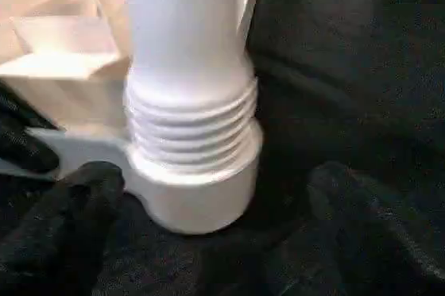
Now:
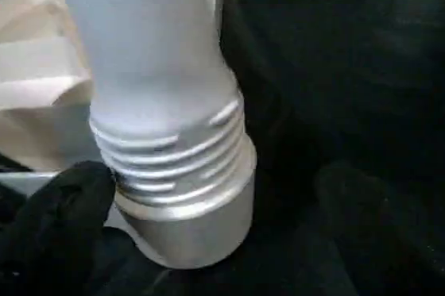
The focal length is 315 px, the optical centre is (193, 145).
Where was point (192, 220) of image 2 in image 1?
moved
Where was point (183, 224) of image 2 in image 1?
moved
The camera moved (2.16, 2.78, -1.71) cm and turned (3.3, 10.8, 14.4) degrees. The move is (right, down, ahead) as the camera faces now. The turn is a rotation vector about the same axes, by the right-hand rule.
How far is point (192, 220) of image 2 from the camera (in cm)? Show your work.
Same point in image 1: it moved, so can't triangulate
Depth by eye ≈ 10.4 cm
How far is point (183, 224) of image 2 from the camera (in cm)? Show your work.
Same point in image 1: it moved, so can't triangulate
Depth by eye ≈ 10.5 cm
